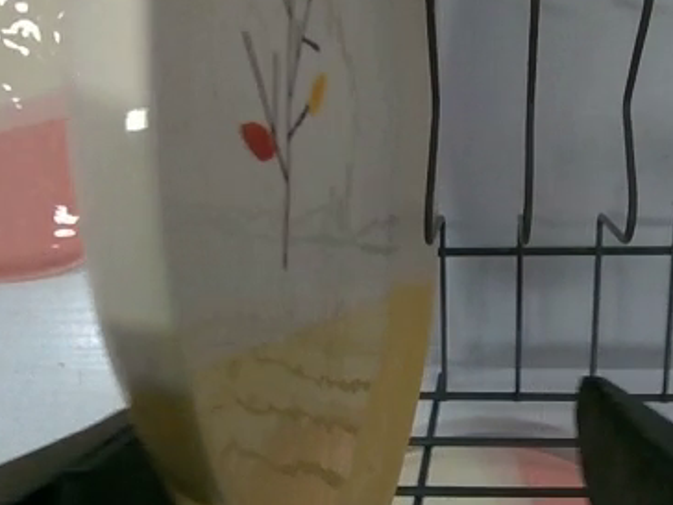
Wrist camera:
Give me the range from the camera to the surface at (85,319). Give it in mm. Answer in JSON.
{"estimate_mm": 336}

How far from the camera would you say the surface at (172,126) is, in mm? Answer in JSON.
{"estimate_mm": 91}

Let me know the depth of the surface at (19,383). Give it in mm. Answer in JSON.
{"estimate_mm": 348}

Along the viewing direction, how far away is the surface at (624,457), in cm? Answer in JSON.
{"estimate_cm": 11.1}

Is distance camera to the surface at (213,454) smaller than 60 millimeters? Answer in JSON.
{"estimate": false}

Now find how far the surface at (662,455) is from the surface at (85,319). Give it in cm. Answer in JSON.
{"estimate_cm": 28.8}

